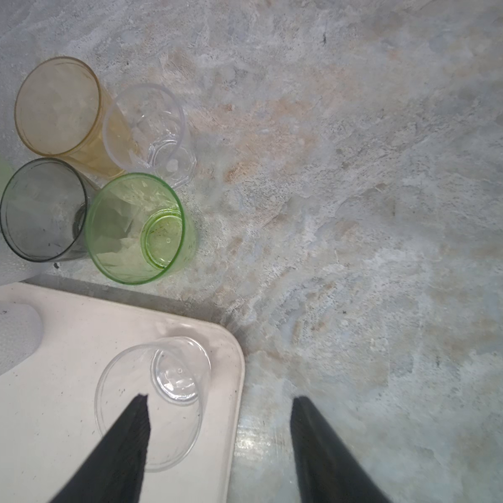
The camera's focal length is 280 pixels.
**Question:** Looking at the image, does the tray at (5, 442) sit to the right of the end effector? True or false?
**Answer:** false

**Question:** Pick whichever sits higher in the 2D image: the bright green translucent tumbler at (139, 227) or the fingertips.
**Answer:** In the 2D image, the bright green translucent tumbler at (139, 227) appears higher than the fingertips.

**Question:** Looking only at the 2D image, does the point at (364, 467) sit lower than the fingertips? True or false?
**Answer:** True.

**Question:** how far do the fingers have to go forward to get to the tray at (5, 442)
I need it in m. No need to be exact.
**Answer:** Close to 0.11 m.

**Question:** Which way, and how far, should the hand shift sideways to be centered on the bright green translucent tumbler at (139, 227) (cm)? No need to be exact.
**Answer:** About 7 cm to the left.

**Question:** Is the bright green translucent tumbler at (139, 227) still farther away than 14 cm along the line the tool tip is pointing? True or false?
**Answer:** true

